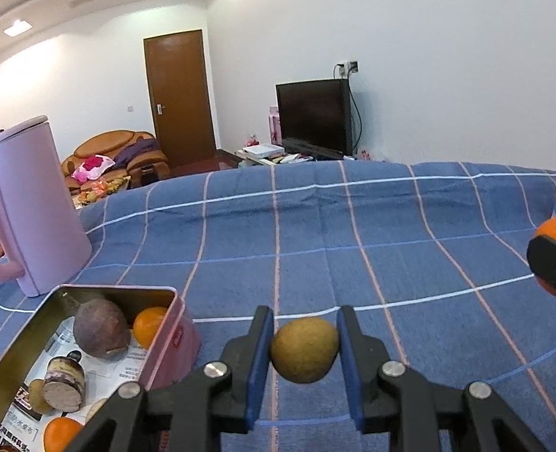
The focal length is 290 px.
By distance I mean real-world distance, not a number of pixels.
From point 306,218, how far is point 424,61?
120.1 centimetres

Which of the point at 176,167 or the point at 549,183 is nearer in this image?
the point at 549,183

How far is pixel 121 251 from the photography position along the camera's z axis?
349 mm

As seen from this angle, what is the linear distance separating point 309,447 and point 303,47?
7.182 feet

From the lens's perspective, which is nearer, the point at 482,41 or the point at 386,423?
the point at 386,423

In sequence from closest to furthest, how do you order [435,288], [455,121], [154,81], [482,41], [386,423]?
[386,423]
[435,288]
[482,41]
[455,121]
[154,81]

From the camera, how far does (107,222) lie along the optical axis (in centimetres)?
38.7

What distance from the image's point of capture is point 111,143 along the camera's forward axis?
3.160 metres

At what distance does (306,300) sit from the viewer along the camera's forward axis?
23.5cm

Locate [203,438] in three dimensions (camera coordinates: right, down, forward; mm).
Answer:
(-18, 46, 49)

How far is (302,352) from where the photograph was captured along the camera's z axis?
0.093 metres

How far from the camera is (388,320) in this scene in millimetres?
203

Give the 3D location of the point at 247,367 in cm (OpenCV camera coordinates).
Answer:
(-1.0, 4.2, 7.8)

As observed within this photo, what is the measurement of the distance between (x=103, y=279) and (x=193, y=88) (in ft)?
13.921

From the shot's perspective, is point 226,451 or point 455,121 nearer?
point 226,451

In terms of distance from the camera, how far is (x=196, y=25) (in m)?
3.446

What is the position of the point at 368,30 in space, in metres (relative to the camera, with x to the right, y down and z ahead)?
(0.461, -1.070, 1.253)

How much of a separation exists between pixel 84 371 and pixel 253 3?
303.9 centimetres

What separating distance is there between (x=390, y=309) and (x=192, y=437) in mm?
197

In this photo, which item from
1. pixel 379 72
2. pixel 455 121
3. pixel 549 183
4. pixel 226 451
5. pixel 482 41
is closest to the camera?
pixel 226 451

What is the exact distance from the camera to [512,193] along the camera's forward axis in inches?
12.01

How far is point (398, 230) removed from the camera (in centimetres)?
31.3

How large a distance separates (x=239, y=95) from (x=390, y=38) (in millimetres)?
2265
